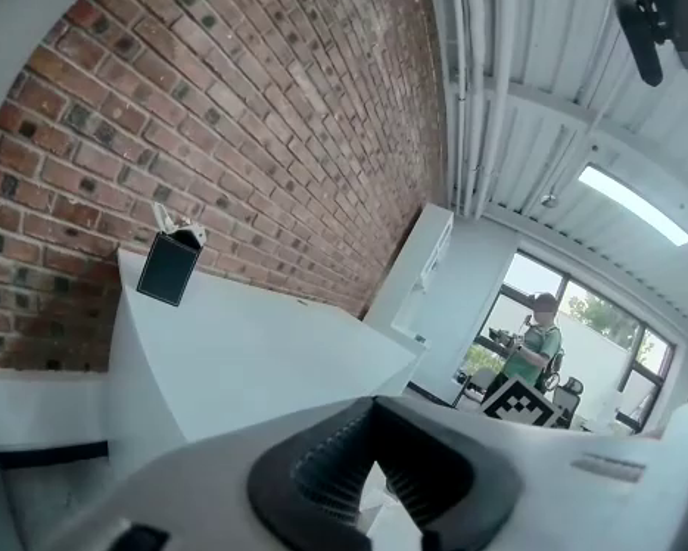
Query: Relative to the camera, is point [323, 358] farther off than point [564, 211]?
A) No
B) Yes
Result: A
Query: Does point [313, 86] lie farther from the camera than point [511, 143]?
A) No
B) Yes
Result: A
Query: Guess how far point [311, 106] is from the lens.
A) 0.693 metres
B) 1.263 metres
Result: A
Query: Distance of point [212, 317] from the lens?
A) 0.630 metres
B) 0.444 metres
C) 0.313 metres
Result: B
